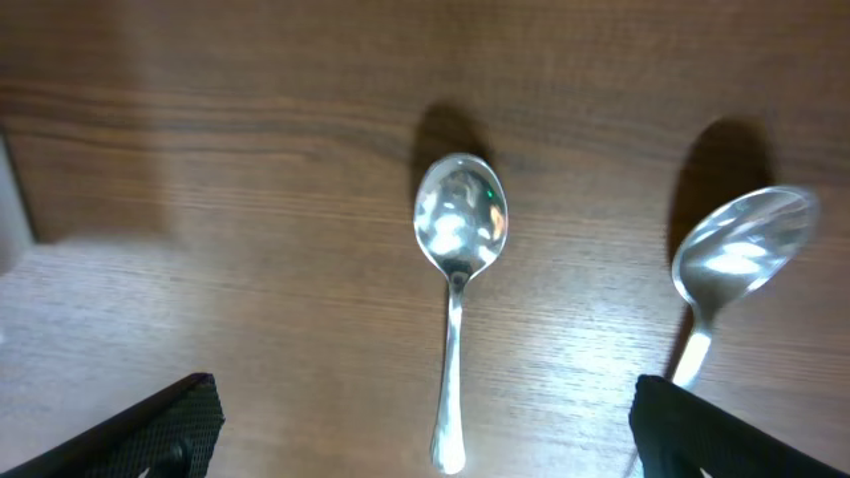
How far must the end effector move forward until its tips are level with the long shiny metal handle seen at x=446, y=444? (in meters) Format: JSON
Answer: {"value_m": 0.11}
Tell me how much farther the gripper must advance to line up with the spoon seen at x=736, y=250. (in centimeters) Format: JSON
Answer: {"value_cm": 8}
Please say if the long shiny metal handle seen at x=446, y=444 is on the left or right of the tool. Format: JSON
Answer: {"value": "right"}
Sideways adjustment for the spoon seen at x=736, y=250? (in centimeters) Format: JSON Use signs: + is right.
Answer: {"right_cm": 12}
